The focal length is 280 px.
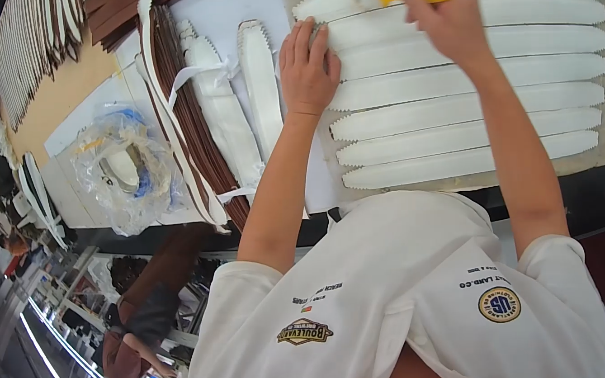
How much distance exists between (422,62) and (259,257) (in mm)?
384

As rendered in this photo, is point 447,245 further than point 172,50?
No

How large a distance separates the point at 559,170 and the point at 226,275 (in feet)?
2.088

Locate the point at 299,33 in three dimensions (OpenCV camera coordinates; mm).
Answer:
(-13, -232, 374)

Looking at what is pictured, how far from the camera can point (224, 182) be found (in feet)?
1.838

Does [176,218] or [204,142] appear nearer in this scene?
[204,142]

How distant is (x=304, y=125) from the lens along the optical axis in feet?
1.427

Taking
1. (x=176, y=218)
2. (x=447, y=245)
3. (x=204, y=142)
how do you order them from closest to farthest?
(x=447, y=245) < (x=204, y=142) < (x=176, y=218)

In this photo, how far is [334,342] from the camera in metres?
0.204

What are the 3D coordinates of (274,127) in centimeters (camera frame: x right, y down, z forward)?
(-5.2, -11.2, 50.6)

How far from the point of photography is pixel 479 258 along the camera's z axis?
245mm

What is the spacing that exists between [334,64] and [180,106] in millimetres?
291

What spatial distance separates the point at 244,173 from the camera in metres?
0.565

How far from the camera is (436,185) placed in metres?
0.502

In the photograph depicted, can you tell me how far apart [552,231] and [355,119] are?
363 mm

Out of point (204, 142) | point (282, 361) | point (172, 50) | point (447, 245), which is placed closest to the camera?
point (282, 361)

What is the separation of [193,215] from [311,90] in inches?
19.69

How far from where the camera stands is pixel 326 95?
42.3 centimetres

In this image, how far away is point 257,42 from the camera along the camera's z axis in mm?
407

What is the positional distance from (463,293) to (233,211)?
0.478 metres

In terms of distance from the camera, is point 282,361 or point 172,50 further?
point 172,50

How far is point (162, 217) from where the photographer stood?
741 mm

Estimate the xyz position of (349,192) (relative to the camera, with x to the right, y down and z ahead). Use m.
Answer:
(0.096, 0.007, 0.563)
